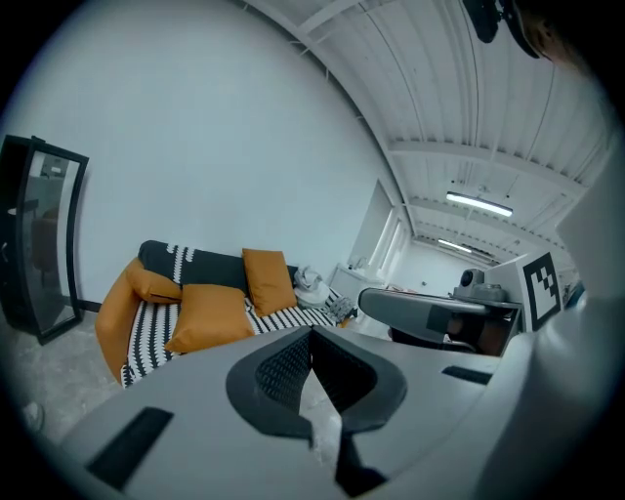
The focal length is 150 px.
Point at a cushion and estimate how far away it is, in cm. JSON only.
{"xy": [270, 285], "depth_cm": 106.2}
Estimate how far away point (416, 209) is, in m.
3.538
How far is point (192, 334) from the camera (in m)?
0.424
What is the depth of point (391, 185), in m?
2.646
